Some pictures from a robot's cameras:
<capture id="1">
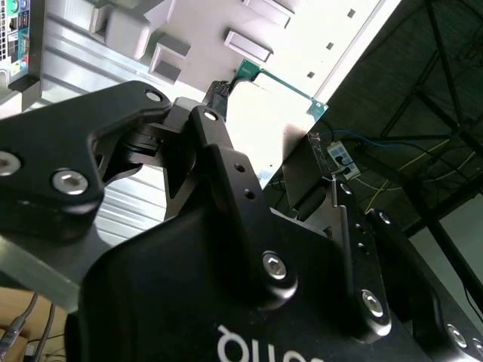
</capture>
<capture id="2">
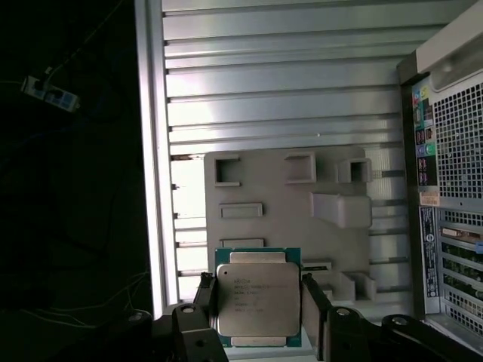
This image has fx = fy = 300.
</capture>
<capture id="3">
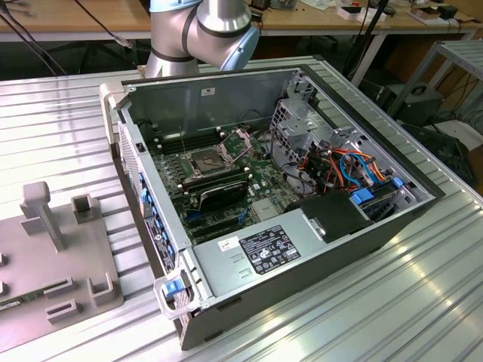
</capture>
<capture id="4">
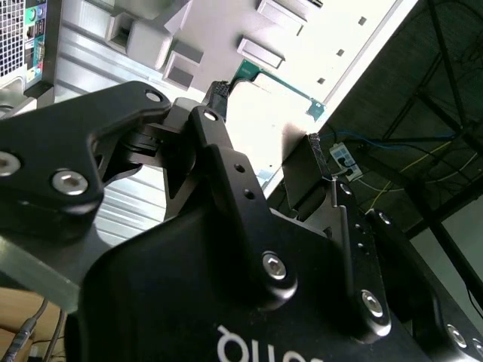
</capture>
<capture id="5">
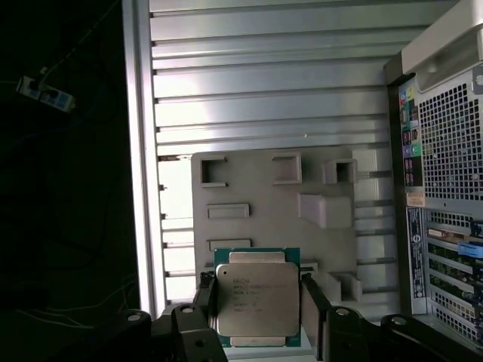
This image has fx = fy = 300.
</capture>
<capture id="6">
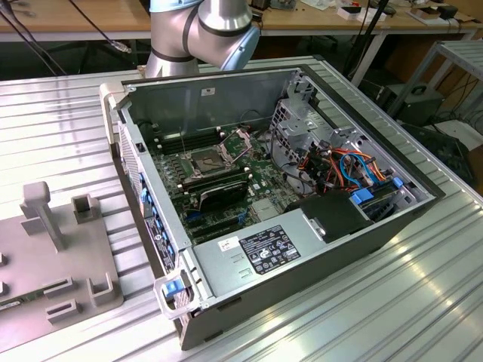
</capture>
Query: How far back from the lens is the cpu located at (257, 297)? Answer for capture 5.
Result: Roughly 14.9cm.
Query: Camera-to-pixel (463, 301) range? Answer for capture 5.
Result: That's 31.8cm.
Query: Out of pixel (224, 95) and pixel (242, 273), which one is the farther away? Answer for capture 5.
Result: I'd go with pixel (224, 95).
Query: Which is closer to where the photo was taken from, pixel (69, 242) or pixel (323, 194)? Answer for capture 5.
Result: It's pixel (323, 194).
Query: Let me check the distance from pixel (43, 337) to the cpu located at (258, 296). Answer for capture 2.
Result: Estimated: 151.7cm.
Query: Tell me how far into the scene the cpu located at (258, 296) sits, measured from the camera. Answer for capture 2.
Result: I'd say 14.9cm.
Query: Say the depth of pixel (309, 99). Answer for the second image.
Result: I'd estimate 40.7cm.
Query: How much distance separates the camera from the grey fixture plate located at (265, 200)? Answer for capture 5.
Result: The grey fixture plate located at (265, 200) sits about 39.9cm away.
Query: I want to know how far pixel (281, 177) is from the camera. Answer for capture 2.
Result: Estimated at 39.9cm.
